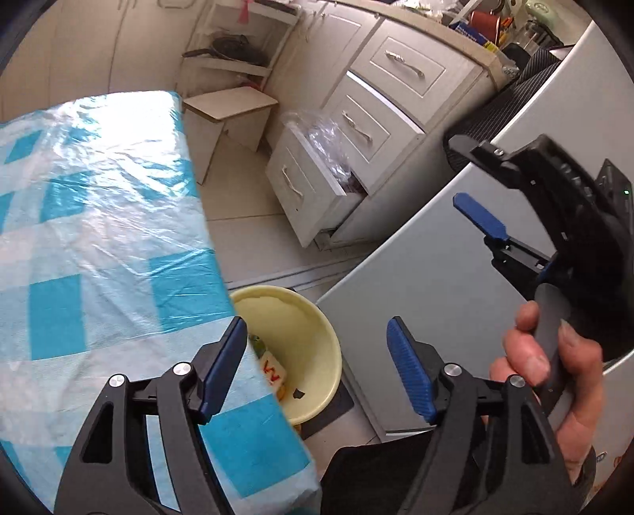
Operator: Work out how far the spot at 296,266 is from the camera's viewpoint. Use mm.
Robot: 759
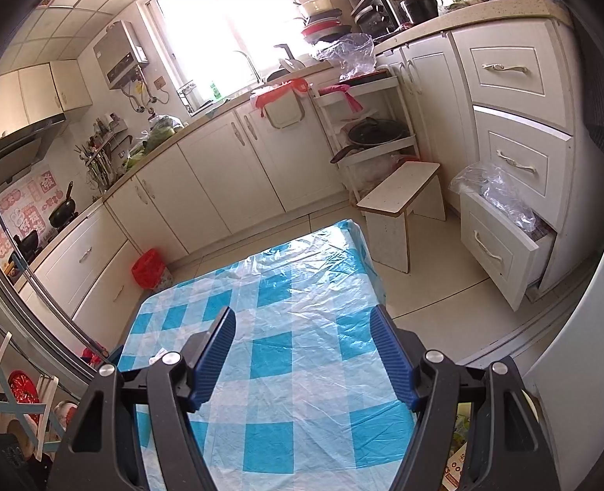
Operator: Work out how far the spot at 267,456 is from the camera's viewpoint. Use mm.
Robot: 158
